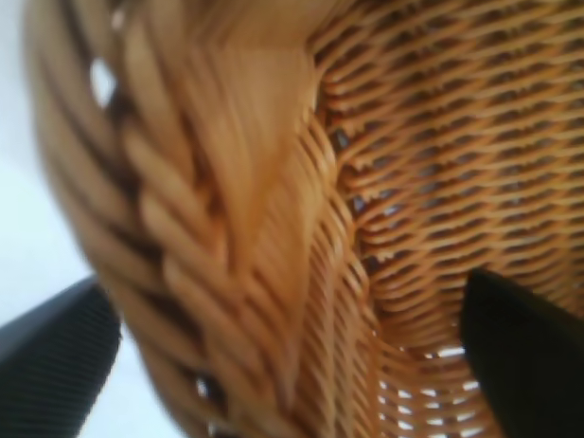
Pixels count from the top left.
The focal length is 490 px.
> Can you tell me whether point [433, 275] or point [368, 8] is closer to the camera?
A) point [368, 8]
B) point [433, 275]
A)
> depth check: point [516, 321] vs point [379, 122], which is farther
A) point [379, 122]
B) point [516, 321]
A)
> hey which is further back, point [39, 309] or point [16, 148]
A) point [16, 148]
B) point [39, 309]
A)
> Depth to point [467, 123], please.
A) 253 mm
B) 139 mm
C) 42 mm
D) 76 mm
B)
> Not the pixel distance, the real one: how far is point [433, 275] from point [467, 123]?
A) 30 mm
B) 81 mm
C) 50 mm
C)
